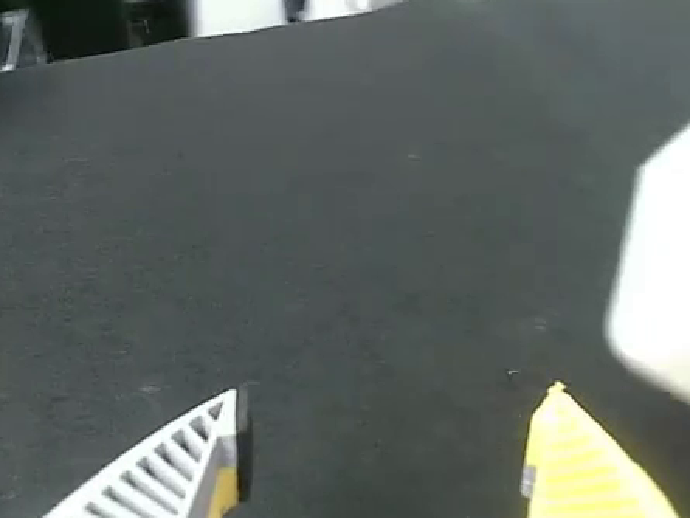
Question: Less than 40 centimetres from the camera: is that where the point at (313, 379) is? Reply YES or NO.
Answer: YES

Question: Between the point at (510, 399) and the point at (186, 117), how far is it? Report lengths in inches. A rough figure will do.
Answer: about 9 inches

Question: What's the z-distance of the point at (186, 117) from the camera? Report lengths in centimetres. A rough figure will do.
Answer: about 36 centimetres

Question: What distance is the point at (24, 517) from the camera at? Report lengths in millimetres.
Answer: about 202 millimetres

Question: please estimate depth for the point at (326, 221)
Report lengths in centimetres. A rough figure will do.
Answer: about 31 centimetres

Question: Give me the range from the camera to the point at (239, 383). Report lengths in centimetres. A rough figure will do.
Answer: about 24 centimetres

